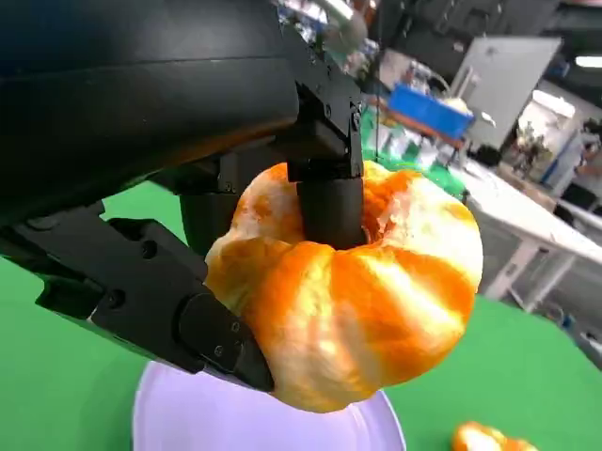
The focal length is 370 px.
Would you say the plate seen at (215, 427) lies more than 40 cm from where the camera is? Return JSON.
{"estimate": false}
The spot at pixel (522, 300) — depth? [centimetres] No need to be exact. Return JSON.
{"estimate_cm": 251}
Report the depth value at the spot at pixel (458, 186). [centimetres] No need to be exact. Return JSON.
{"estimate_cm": 102}
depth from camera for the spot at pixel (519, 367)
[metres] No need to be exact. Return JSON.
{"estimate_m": 0.48}
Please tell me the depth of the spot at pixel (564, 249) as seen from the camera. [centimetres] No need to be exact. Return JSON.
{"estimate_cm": 113}
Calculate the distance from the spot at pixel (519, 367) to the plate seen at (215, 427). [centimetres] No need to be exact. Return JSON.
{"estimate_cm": 41}
